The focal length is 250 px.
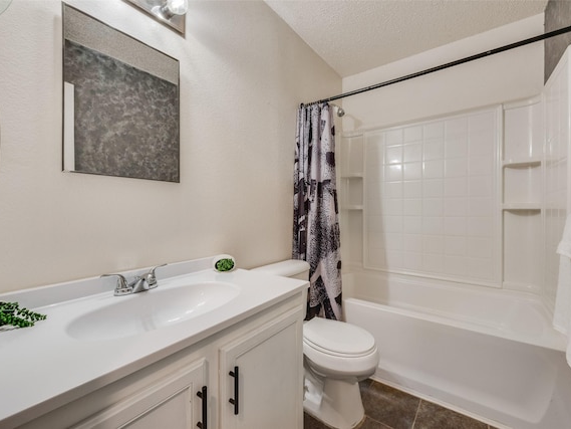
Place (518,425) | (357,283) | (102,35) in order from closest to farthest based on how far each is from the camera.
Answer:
1. (102,35)
2. (518,425)
3. (357,283)

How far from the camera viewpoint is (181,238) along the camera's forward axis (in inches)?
46.9

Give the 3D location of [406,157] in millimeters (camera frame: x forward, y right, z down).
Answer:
(2232, 1111, -519)

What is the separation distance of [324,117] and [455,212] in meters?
1.33

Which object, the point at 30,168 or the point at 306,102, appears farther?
the point at 306,102

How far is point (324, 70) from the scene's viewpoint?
2237 millimetres

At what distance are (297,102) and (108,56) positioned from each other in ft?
4.09

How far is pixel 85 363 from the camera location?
0.51 meters

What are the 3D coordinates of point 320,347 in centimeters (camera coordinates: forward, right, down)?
(133, 19, 71)

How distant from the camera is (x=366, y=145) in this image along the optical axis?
2.45m

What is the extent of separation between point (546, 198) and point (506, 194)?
0.28m

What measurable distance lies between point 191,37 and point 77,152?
0.77m

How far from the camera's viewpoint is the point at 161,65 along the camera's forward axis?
1106 millimetres

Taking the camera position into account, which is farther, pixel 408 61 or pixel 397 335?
pixel 408 61

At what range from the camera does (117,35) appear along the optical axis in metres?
0.98

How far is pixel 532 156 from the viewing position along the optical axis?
1.72m

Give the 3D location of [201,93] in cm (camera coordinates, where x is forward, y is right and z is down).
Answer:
(127, -42, -60)

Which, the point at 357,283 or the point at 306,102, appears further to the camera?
the point at 357,283

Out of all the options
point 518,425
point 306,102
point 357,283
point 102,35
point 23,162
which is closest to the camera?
point 23,162

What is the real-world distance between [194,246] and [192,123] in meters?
0.60

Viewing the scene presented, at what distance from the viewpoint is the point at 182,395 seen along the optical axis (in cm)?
63

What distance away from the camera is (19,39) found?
0.79 m

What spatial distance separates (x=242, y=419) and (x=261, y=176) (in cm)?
121
